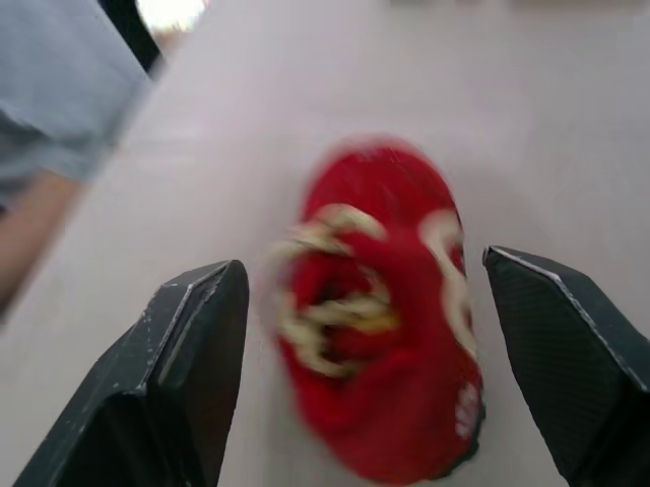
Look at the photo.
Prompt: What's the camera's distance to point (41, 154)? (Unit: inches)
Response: 14.4 inches

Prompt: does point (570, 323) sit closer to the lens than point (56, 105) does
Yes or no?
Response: yes

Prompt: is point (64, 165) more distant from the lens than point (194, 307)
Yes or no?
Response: yes

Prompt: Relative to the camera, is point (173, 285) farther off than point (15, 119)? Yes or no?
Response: no

